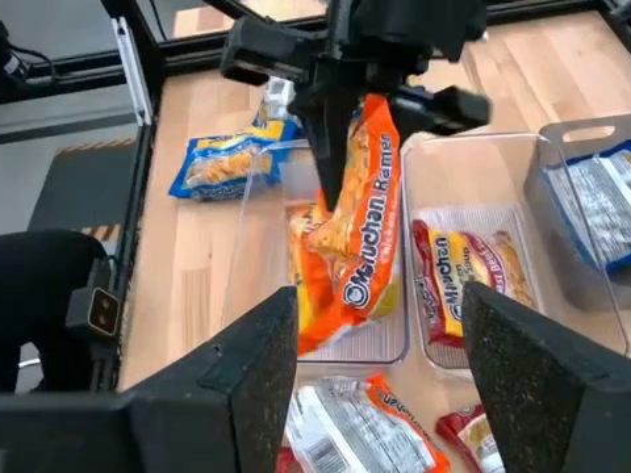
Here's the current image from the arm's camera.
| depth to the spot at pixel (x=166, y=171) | 0.613 m |
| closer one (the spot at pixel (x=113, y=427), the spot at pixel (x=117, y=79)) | The spot at pixel (x=113, y=427) |
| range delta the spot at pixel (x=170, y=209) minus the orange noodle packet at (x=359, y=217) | 0.340 m |
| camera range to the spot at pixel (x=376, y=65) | 0.262 m |
